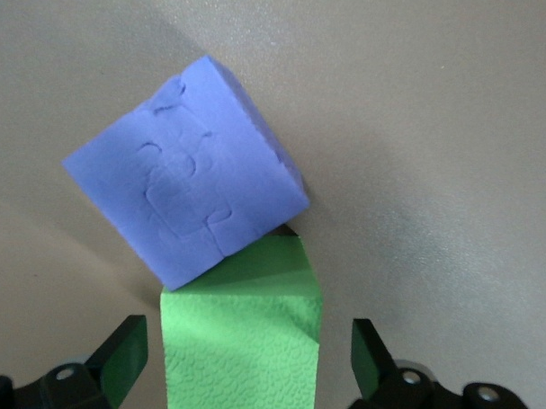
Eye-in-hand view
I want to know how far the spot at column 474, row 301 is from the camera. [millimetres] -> Somewhere near 199 millimetres.
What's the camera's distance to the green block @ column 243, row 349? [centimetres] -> Its depth is about 13.6 centimetres.
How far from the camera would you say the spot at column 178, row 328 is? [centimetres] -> Approximately 13.2 centimetres.
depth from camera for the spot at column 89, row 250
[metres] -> About 0.186 metres.
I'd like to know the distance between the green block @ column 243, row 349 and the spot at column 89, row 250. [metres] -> The distance is about 0.106 metres.
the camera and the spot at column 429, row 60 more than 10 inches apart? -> no
